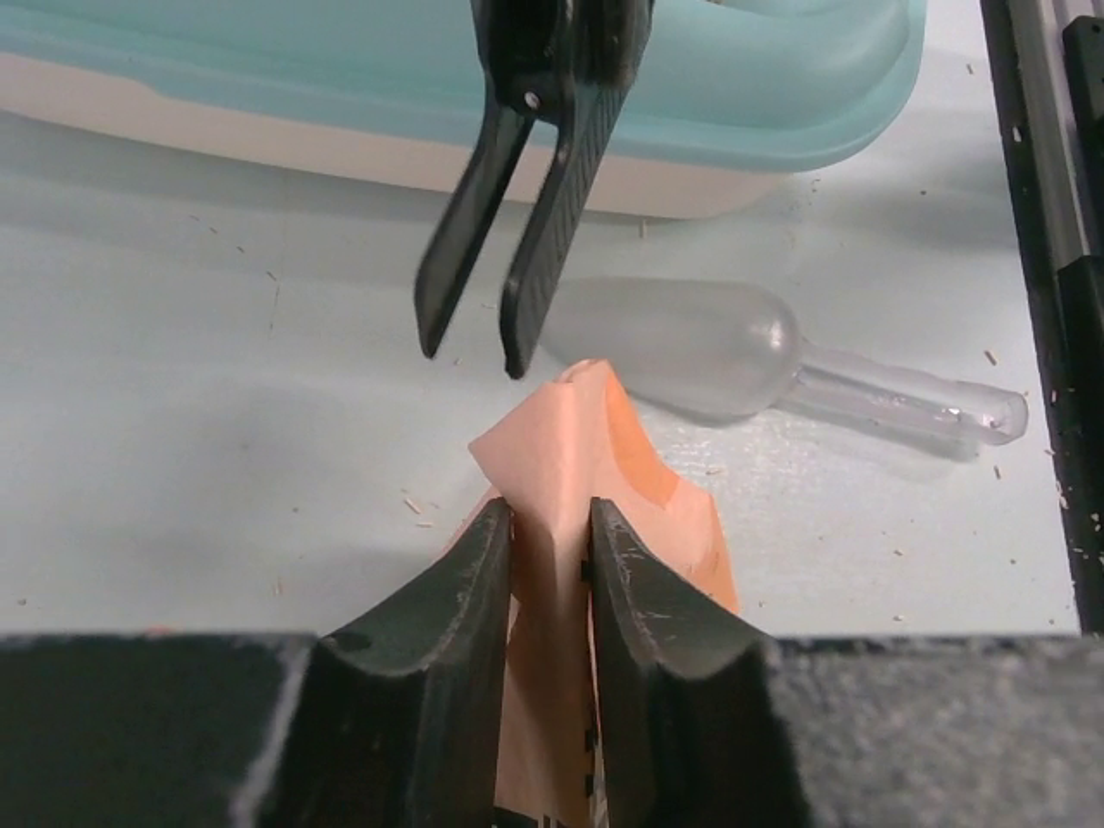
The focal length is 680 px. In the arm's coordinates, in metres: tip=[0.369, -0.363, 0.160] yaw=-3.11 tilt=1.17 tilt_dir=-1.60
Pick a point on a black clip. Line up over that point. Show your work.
Black clip: at (561, 59)
Spot straight below the gripper: (549, 499)
Error right in the image ≈ -0.005 m
Error up in the image ≈ 0.058 m
Image right, in the arm's axes = (cos(yaw), sin(yaw)) = (cos(-3.11), sin(-3.11)) = (-1.000, -0.032)
Image up, in the arm's axes = (-sin(yaw), cos(yaw)) = (0.032, -1.000)
Move = error right × image right + error up × image up = -0.005 × (-1.000, -0.032) + 0.058 × (0.032, -1.000) = (0.007, -0.058) m
New position = tip + move = (0.369, -0.363) + (0.007, -0.058) = (0.376, -0.421) m
Distance to move = √(0.007² + (-0.058)²) = 0.058 m
Already lined up (within 0.02 m)? 0.058 ≥ 0.02, so no
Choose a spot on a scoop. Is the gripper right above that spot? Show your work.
Scoop: at (718, 352)
Spot straight below the gripper: (549, 499)
Error right in the image ≈ 0.094 m
Error up in the image ≈ 0.089 m
Image right, in the arm's axes = (cos(yaw), sin(yaw)) = (cos(-3.11), sin(-3.11)) = (-1.000, -0.032)
Image up, in the arm's axes = (-sin(yaw), cos(yaw)) = (0.032, -1.000)
Move = error right × image right + error up × image up = 0.094 × (-1.000, -0.032) + 0.089 × (0.032, -1.000) = (-0.091, -0.092) m
New position = tip + move = (0.369, -0.363) + (-0.091, -0.092) = (0.278, -0.455) m
Distance to move = √((-0.091)² + (-0.092)²) = 0.129 m
Lined up (within 0.02 m)? 0.129 ≥ 0.02, so no
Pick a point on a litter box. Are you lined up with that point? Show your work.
Litter box: at (756, 90)
Spot straight below the gripper: (549, 499)
Error right in the image ≈ 0.082 m
Error up in the image ≈ 0.158 m
Image right, in the arm's axes = (cos(yaw), sin(yaw)) = (cos(-3.11), sin(-3.11)) = (-1.000, -0.032)
Image up, in the arm's axes = (-sin(yaw), cos(yaw)) = (0.032, -1.000)
Move = error right × image right + error up × image up = 0.082 × (-1.000, -0.032) + 0.158 × (0.032, -1.000) = (-0.077, -0.161) m
New position = tip + move = (0.369, -0.363) + (-0.077, -0.161) = (0.292, -0.524) m
Distance to move = √((-0.077)² + (-0.161)²) = 0.178 m
Lined up (within 0.02 m)? 0.178 ≥ 0.02, so no
